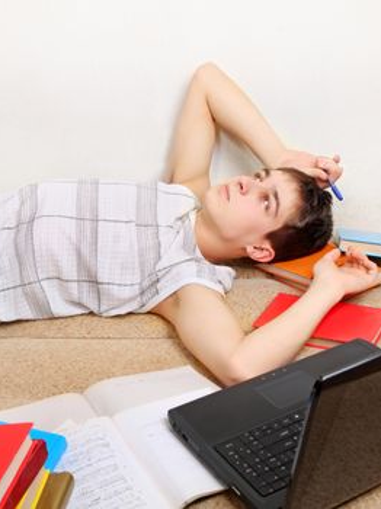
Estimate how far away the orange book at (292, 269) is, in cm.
150.8
